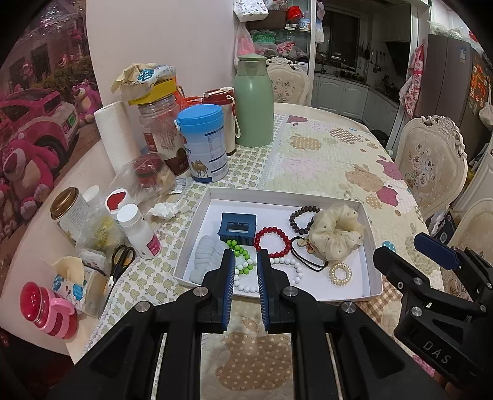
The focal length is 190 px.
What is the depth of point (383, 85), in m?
2.062
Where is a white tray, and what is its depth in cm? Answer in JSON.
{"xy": [371, 242], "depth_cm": 29.5}
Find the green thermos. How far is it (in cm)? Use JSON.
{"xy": [253, 102], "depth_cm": 47.0}
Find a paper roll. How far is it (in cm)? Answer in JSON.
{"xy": [112, 135], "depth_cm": 33.4}
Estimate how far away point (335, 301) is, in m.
0.236
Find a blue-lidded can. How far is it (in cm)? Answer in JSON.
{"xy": [203, 144], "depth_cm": 38.3}
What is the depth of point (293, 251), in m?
0.319
